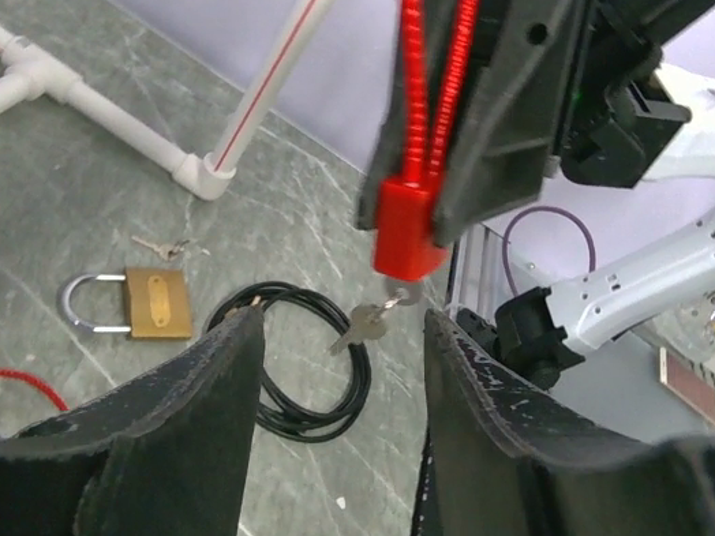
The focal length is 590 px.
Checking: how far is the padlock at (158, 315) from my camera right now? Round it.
Around 49 centimetres.
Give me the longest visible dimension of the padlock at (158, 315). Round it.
It's about 10 centimetres long.
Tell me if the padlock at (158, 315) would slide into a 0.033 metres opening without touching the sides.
no
